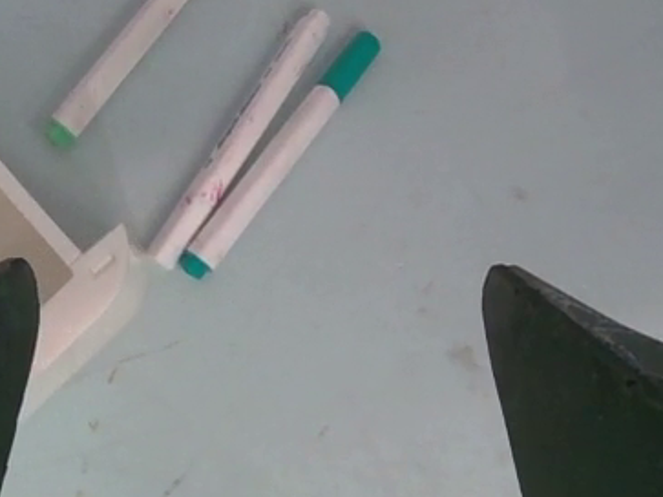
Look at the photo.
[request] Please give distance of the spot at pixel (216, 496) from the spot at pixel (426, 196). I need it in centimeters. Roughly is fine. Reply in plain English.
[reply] They're about 14 centimeters apart.
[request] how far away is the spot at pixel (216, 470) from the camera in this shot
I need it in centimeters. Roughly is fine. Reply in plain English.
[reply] Around 30 centimeters.
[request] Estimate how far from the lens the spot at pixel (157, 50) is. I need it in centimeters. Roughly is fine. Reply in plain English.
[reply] 32 centimeters, roughly.
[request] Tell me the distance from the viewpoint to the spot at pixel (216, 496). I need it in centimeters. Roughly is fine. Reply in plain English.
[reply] Close to 30 centimeters.
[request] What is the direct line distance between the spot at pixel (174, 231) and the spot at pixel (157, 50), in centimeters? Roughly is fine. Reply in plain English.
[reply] approx 8 centimeters
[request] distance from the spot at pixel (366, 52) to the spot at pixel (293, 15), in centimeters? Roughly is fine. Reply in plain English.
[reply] Straight line: 4 centimeters.
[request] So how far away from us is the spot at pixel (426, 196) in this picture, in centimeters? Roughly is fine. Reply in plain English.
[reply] Close to 33 centimeters.
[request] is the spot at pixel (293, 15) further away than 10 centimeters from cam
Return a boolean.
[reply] true
